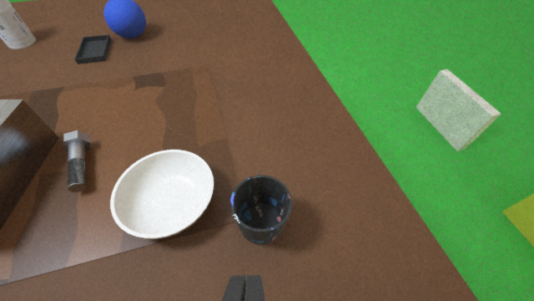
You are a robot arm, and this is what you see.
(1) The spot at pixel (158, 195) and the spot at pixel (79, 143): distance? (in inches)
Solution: 5 in
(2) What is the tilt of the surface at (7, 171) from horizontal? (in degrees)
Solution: 90 degrees
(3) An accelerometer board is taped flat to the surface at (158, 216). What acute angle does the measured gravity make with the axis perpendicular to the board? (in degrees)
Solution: 0 degrees
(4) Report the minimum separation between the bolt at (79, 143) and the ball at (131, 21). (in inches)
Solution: 9 in
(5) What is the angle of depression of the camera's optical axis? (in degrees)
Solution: 52 degrees
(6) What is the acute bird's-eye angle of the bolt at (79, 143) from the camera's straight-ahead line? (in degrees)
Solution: 26 degrees
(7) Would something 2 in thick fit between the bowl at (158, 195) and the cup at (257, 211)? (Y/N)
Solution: N
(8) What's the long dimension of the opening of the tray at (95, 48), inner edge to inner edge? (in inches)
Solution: 3 in
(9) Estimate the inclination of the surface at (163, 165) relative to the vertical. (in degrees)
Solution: 37 degrees
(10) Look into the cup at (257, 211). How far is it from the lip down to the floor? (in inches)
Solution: 2 in
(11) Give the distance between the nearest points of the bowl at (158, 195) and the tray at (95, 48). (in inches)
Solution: 10 in
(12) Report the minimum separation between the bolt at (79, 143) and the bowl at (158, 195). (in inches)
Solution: 2 in
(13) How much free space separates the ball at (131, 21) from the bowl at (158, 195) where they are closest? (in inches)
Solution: 12 in
